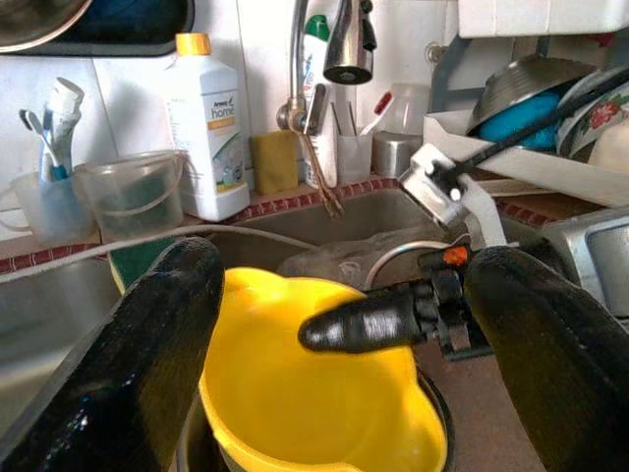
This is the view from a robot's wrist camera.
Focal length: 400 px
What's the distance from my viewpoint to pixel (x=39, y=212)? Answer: Maybe 45 centimetres.
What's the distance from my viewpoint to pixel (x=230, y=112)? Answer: Maybe 49 centimetres.
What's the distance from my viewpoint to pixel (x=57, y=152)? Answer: Maybe 43 centimetres.
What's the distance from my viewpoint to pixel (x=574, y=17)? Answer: Maybe 44 centimetres.
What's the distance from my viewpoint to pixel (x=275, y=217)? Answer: Maybe 57 centimetres.
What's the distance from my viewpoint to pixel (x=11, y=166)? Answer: Maybe 47 centimetres.
